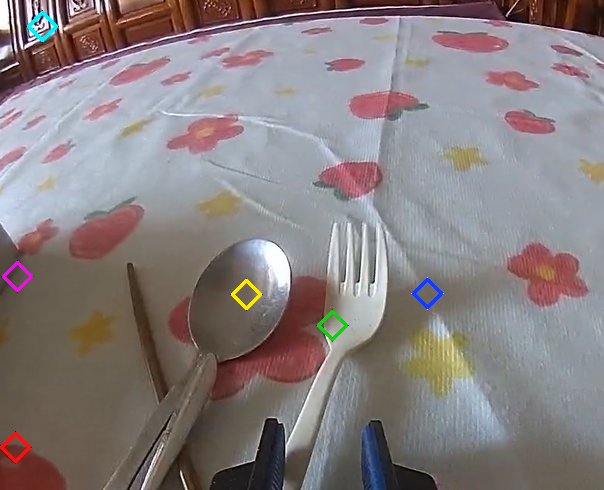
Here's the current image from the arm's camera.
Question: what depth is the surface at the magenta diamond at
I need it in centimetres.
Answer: 23.1

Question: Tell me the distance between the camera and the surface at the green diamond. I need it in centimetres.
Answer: 16.1

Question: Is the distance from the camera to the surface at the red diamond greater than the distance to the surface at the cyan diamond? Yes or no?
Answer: No.

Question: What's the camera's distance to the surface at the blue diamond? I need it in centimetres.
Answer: 16.7

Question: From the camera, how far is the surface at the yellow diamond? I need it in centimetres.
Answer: 16.5

